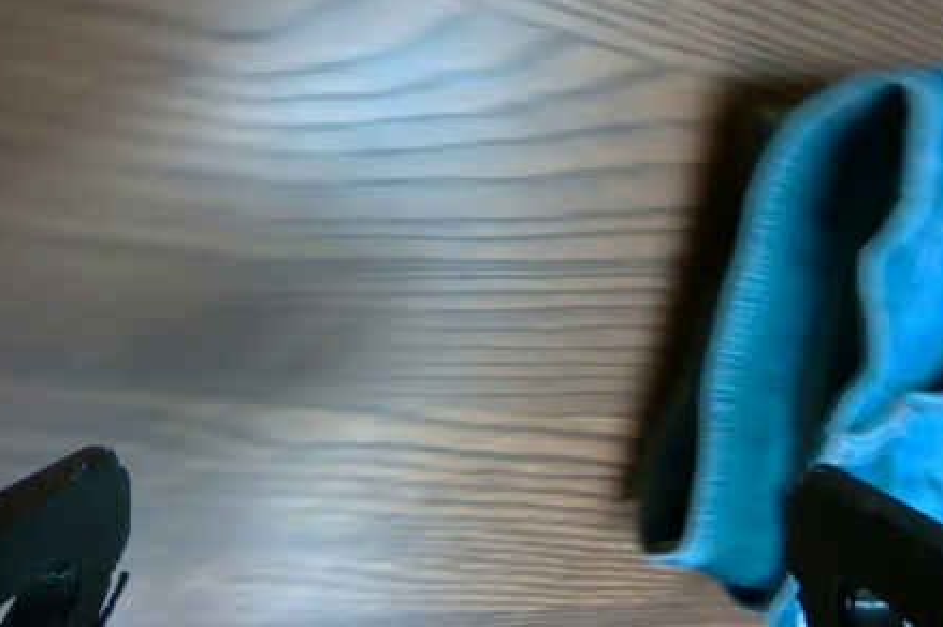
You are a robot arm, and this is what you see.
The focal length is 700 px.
Relative to where the hand is now, is the denim left or right?
A. right
B. left
A. right
how far ahead of the gripper tips is the denim along its axis
A. 26.5 centimetres
B. 51.3 centimetres
C. 13.7 centimetres
C. 13.7 centimetres
